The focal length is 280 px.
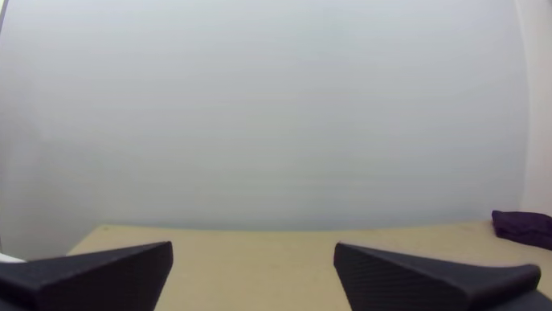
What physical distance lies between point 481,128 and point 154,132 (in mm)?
957

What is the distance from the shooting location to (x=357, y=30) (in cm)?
59.8

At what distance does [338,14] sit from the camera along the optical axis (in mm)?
584

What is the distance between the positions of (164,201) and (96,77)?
315 mm

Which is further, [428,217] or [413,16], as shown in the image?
[428,217]

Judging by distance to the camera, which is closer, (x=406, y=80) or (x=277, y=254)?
(x=277, y=254)

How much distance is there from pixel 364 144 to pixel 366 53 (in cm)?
21.9

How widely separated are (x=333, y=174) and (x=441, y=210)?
396 mm

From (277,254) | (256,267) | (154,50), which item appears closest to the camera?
(256,267)

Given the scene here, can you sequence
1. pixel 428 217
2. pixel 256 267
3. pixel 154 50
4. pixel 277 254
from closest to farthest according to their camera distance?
pixel 256 267, pixel 277 254, pixel 154 50, pixel 428 217

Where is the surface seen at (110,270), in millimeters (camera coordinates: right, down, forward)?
(-43, 29, 58)

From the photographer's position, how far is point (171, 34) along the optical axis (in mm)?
516

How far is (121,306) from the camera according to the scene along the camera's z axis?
0.199ft

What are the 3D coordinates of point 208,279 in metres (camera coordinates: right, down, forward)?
(-0.096, 0.179, 0.364)

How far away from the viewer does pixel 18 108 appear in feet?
1.465

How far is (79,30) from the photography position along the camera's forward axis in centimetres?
46.4

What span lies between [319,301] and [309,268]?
0.304 feet

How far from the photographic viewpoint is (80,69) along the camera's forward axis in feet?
1.573

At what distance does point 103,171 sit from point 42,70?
0.992ft

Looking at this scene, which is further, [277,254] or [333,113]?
[333,113]

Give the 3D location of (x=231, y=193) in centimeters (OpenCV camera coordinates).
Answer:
(-9.4, 8.0, 58.0)

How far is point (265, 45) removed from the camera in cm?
56.1

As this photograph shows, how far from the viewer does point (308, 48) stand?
0.581 metres
